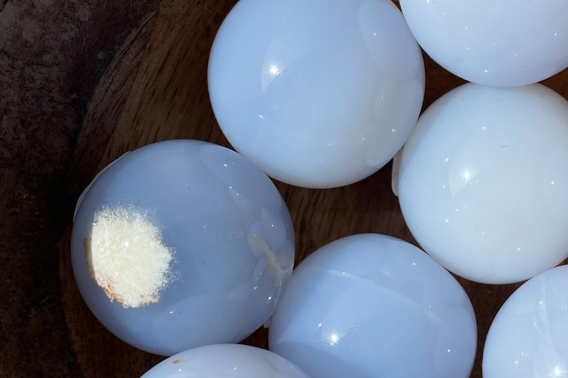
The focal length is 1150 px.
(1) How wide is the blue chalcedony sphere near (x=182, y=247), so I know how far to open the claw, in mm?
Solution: 28 millimetres.
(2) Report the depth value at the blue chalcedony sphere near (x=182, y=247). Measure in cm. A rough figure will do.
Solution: 14 centimetres.
